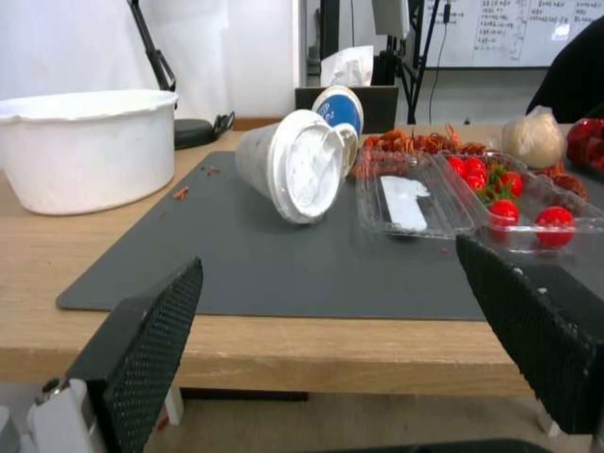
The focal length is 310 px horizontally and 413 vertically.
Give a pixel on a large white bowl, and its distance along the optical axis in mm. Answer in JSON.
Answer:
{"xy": [82, 146], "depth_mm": 341}

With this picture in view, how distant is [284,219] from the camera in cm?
34.7

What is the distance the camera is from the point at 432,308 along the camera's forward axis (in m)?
0.22

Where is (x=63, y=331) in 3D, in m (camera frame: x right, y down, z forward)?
(-0.174, 0.056, 0.221)

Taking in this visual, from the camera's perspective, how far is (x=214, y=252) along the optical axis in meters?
0.29

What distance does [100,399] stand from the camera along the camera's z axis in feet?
0.22

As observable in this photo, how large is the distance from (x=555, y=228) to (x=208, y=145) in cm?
58.5

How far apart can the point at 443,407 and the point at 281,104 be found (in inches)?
38.11

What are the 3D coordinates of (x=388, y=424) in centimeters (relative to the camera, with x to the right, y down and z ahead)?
(30.0, 50.2, 104.0)

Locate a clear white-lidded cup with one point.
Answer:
[291, 165]

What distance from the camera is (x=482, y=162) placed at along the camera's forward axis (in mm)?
434

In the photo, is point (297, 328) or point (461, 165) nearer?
point (297, 328)

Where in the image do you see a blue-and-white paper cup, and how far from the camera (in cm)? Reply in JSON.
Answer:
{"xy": [340, 111], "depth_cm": 47.6}

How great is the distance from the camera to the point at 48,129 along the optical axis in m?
0.32

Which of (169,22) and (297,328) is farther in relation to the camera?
(169,22)

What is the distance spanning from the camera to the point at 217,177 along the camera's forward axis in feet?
1.55

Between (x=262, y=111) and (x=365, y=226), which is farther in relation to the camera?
(x=262, y=111)

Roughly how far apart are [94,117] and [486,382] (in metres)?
0.40

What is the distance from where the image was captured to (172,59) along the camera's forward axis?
771 mm

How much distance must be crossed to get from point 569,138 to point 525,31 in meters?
2.49
